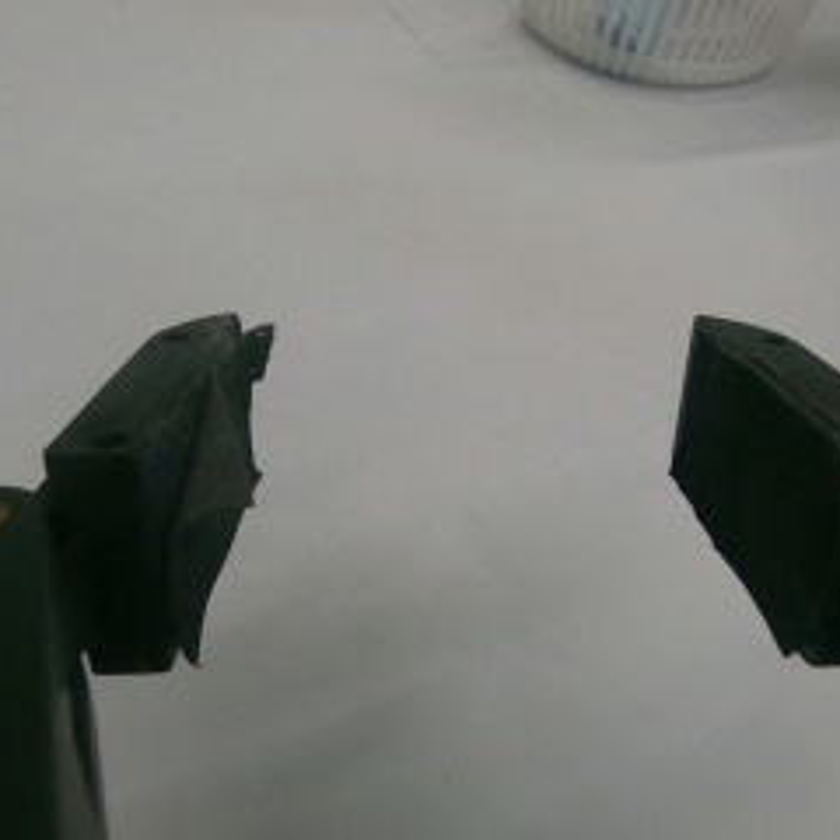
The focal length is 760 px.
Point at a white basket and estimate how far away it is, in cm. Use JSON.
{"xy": [670, 43], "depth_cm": 29.9}
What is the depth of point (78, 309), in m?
0.187
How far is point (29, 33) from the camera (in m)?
0.273
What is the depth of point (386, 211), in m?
0.233
